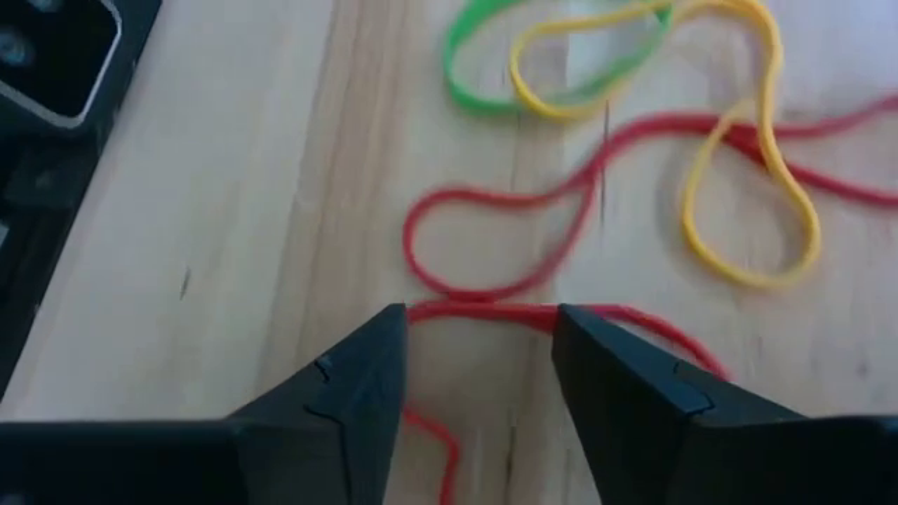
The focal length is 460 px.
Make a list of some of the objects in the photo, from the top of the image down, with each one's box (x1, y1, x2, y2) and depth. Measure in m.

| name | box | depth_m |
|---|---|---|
| red rubber band | [403, 95, 898, 302] | 0.107 |
| red rubber band | [403, 300, 728, 505] | 0.101 |

